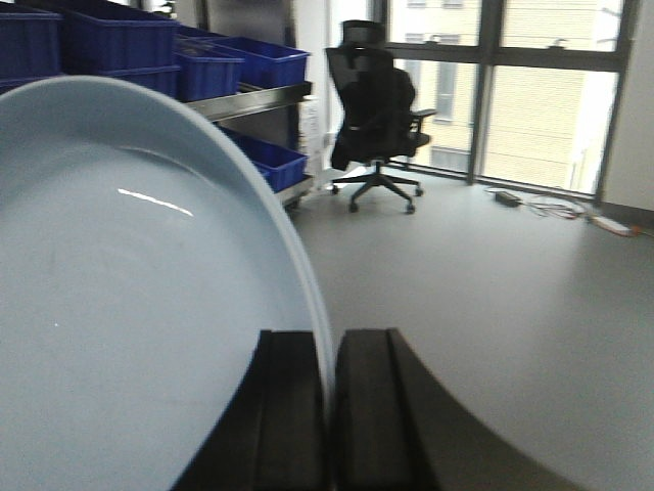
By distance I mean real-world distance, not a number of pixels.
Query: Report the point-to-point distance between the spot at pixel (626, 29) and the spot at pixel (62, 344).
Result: 377 cm
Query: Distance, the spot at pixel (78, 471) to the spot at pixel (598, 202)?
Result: 361 cm
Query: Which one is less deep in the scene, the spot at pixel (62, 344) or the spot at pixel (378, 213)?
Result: The spot at pixel (62, 344)
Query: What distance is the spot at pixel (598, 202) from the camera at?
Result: 327 cm
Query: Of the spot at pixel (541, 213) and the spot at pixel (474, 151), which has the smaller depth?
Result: The spot at pixel (541, 213)
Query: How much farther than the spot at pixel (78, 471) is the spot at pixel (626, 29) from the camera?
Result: 298 cm
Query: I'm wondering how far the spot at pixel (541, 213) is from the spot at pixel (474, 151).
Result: 75 cm
